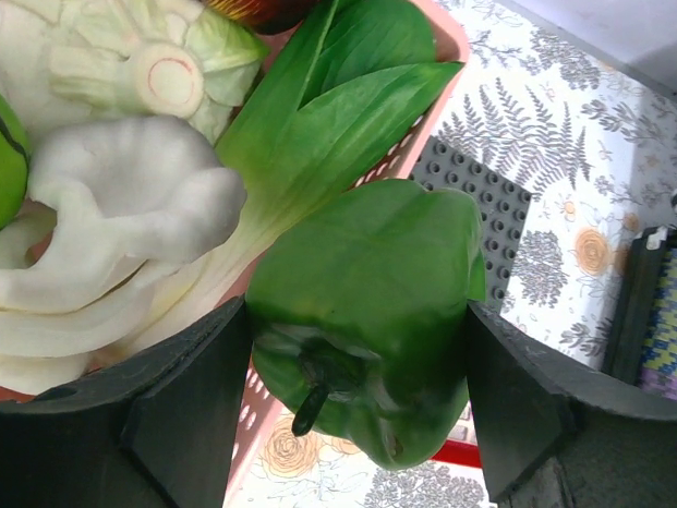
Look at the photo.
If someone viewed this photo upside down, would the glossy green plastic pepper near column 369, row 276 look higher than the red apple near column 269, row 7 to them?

Yes.

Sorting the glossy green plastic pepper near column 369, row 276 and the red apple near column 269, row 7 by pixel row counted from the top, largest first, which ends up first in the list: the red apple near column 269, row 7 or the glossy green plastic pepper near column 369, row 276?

The glossy green plastic pepper.

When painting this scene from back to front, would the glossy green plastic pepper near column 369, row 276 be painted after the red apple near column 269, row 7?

Yes.

